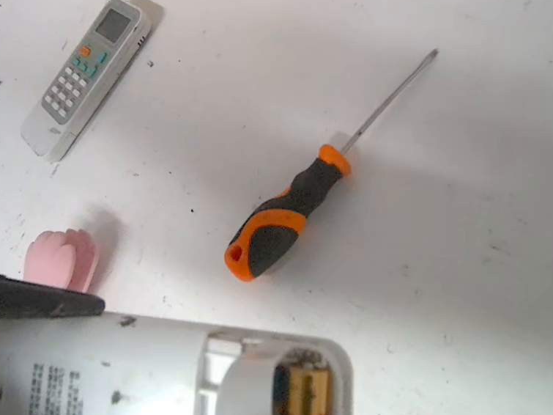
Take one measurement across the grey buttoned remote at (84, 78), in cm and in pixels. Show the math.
Actual size ≈ 13.3 cm
Edge pixels: (34, 151), (135, 6)
Size in pixels = √((135 - 34)² + (151 - 6)²) = 177 px
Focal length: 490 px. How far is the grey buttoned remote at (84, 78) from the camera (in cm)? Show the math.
Depth = focal length × actual size / size in pixels = 490 × 13.3 / 177 = 36.8 cm
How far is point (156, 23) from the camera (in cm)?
39.5
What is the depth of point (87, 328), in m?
0.14
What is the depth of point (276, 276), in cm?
26.2
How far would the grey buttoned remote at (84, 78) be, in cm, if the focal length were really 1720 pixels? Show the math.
Depth = focal length × actual size / size in pixels = 1720 × 13.3 / 177 = 129.2 cm
